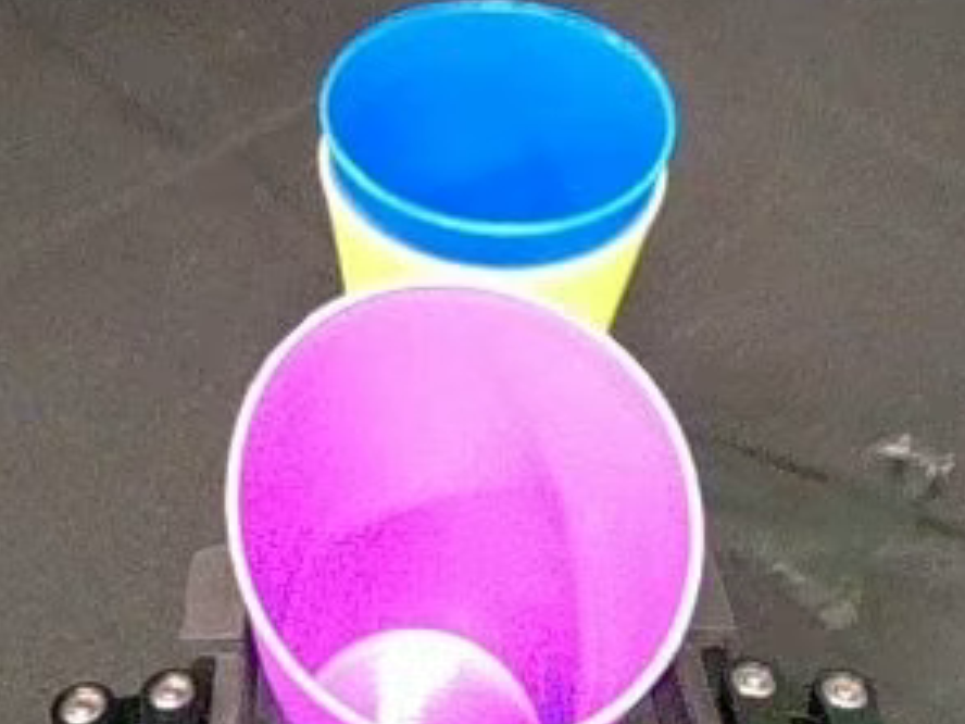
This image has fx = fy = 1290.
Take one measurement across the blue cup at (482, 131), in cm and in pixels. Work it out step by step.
True size ≈ 6.4 cm
Edges: (322, 111), (668, 155)
Size in pixels = sqrt((668 - 322)^2 + (155 - 111)^2) = 349 px
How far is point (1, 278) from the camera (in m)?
0.327
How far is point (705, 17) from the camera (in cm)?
41.2
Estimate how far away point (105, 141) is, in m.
0.366
